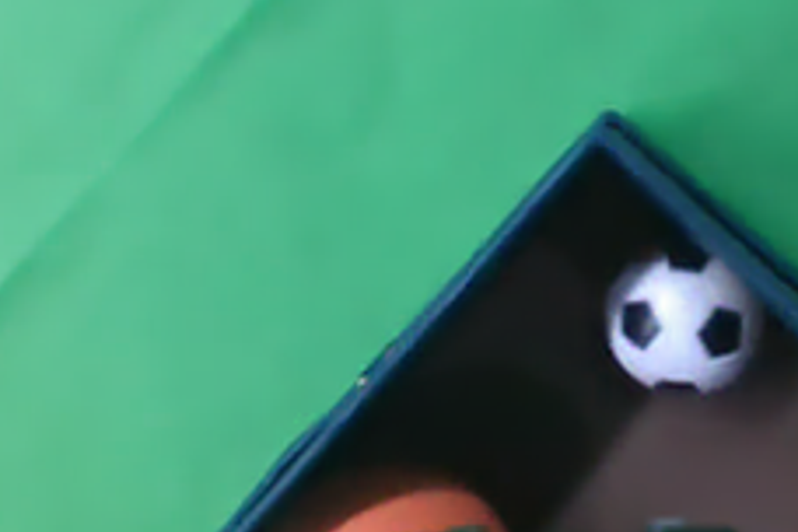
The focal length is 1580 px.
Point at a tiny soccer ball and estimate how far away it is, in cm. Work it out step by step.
Position in the image: (684, 306)
Edge pixels: (607, 325), (761, 325)
Apparent span = 761 - 607 = 154 px
Physical span: about 3.3 cm
Distance from the camera = focal length * physical span / apparent span = 1580 * 3.3 / 154 = 33.9 cm
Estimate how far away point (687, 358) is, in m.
0.33
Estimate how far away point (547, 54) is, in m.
0.38
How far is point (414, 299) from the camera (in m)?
0.38
